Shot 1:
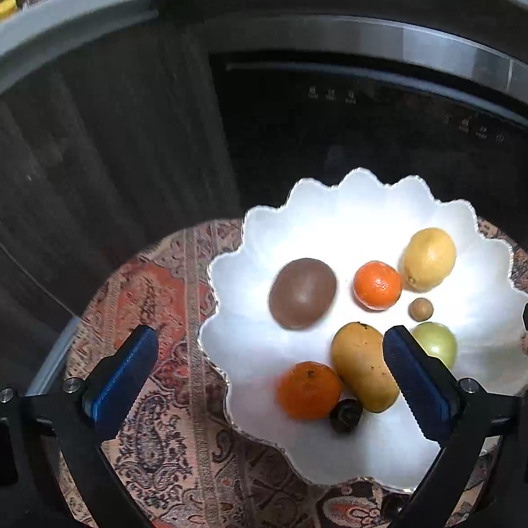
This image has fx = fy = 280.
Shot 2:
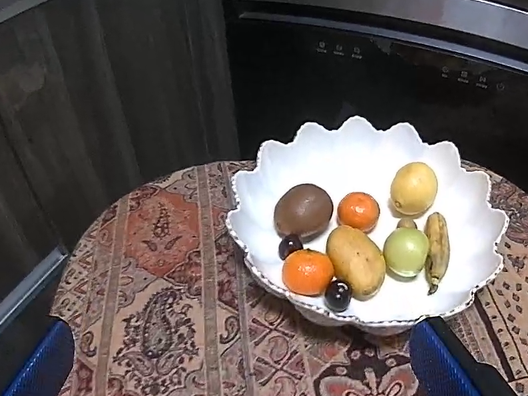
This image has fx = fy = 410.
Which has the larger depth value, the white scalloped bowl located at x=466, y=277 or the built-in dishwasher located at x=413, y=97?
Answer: the built-in dishwasher
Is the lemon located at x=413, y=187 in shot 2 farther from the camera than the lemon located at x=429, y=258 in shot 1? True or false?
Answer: true
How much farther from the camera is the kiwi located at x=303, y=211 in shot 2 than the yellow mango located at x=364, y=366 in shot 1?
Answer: 22.8 centimetres
